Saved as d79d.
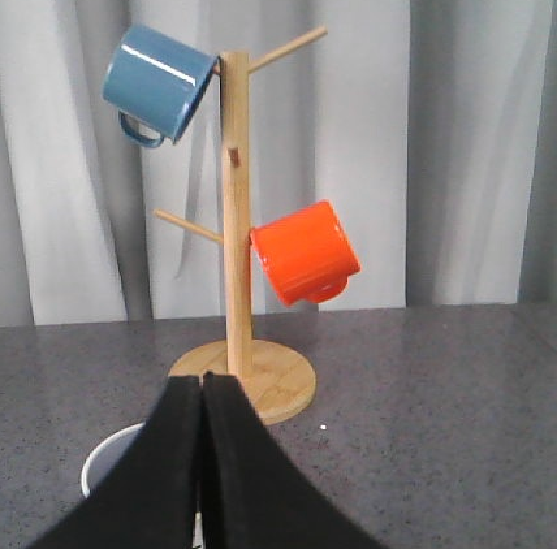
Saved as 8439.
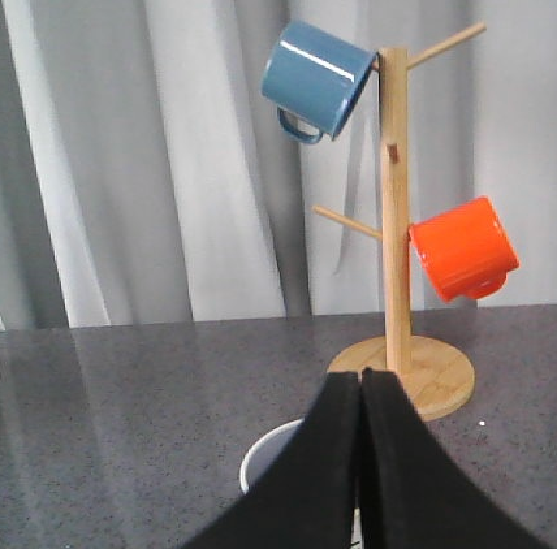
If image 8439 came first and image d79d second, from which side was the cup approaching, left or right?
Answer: right
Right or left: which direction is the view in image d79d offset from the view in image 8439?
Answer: right
